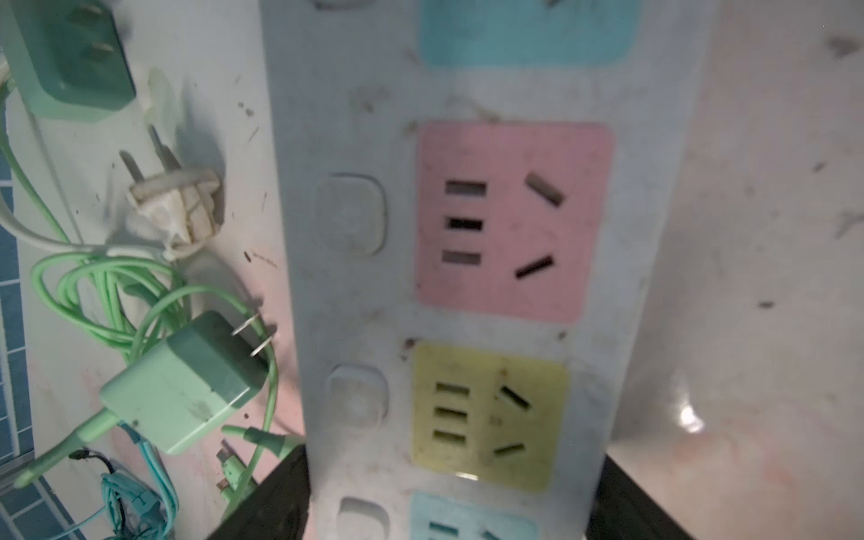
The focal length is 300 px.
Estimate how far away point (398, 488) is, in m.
0.079
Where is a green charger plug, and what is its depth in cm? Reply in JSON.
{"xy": [199, 375], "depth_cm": 13.4}
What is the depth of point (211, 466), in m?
0.223
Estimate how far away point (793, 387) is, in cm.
7.5
